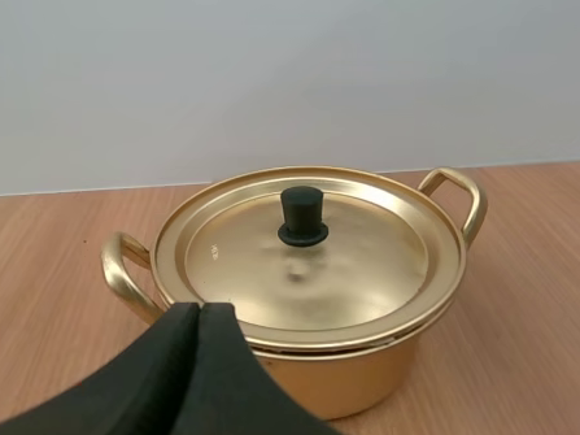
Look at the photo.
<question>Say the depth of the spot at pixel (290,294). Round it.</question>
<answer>~24 cm</answer>
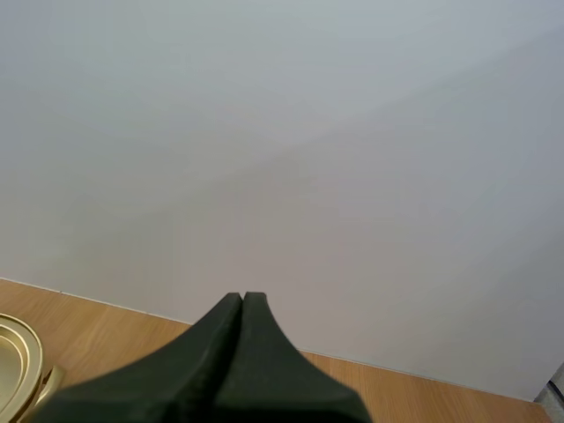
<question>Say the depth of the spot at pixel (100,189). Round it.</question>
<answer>~44 cm</answer>
